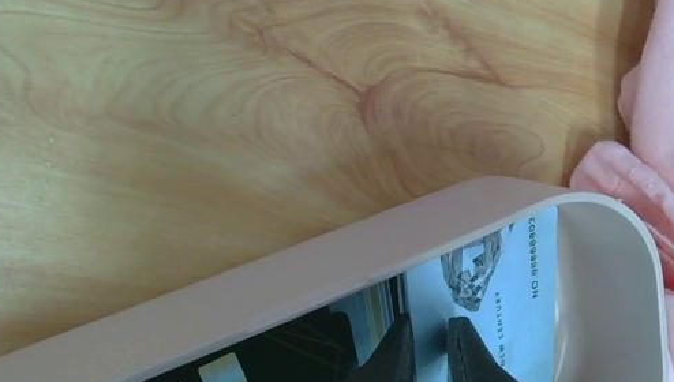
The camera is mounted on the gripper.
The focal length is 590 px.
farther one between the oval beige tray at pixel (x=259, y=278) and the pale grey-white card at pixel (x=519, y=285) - The pale grey-white card
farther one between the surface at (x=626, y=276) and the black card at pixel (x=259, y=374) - The surface at (x=626, y=276)
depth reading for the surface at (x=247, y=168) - 15.2 cm
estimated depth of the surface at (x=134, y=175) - 14.4 cm
